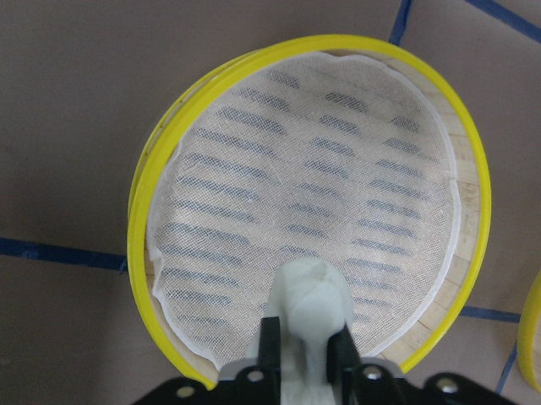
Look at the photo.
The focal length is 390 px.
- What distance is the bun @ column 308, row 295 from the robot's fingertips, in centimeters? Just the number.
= 2.0
